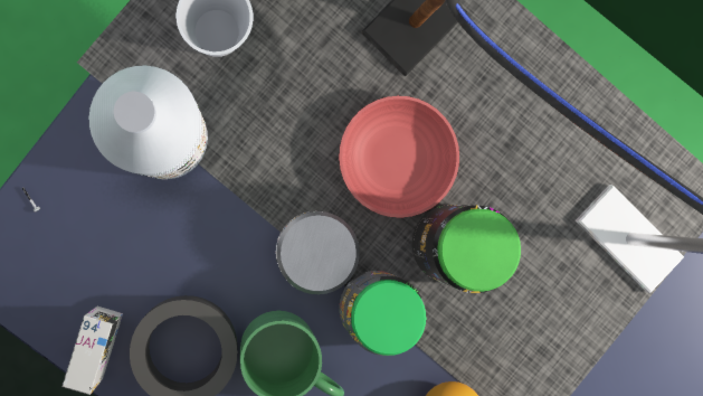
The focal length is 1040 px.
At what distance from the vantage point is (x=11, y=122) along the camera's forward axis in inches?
67.07

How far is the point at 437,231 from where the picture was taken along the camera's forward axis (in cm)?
98.2

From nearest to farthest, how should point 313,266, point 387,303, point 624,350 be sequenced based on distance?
point 387,303
point 313,266
point 624,350

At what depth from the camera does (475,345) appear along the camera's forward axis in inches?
43.90

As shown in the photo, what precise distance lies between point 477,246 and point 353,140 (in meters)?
0.197

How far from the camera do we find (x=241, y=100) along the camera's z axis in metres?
1.090

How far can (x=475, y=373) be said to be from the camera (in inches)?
43.90

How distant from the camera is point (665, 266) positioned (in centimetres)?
112.2

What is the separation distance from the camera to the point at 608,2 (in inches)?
68.61

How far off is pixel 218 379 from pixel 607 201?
44.9 centimetres

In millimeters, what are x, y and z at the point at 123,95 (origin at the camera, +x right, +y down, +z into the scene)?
(-168, -75, 771)

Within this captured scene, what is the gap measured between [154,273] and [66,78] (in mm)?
737

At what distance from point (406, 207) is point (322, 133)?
117 mm

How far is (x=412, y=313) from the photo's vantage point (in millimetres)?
1001

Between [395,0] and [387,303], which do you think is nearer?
[387,303]

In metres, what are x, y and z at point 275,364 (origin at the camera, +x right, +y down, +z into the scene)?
(-0.080, 0.174, 1.090)

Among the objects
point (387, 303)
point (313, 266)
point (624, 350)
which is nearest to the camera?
point (387, 303)

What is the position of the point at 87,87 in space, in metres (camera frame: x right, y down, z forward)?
(-0.271, -0.113, 1.075)

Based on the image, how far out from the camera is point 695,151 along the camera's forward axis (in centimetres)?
182.5

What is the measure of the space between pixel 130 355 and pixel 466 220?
0.359 m

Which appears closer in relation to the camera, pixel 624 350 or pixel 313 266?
pixel 313 266
